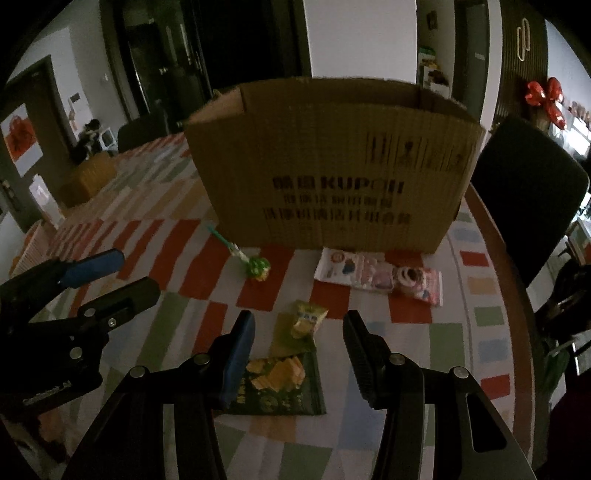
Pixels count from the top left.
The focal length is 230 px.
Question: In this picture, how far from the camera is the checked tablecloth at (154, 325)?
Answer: About 20.0 centimeters

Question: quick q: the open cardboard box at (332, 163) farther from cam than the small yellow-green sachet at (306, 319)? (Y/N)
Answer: N

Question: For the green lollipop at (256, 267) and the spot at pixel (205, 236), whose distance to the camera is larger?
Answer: The spot at pixel (205, 236)

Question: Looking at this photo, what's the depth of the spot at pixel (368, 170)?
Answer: About 15.2 centimeters

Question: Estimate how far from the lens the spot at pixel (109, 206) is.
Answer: About 38.9 centimeters

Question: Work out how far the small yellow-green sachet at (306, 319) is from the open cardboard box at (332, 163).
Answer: About 12.3 centimeters

